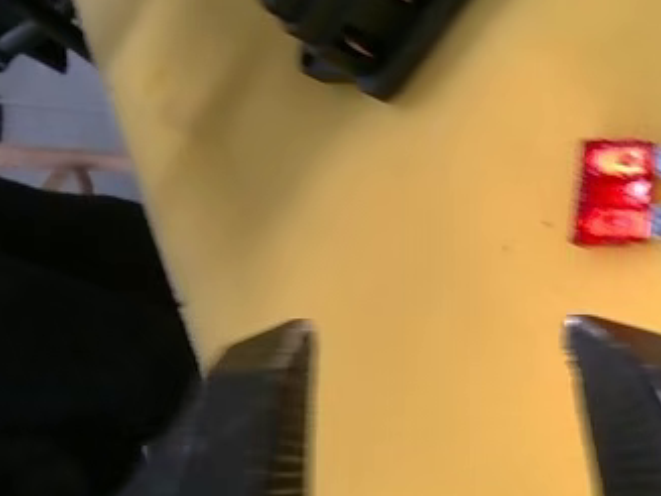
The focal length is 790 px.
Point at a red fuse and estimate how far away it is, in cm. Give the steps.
Pixel: (621, 188)
Edges: (625, 242), (636, 141)
Apparent size = √((636 − 625)² + (242 − 141)²) = 102 px
Physical size ≈ 1.7 cm
Depth = focal length × physical size ÷ apparent size = 790 × 1.7 ÷ 102 = 13.2 cm
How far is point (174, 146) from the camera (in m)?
0.264
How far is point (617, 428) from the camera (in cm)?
8.2
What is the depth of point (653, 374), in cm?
7.5
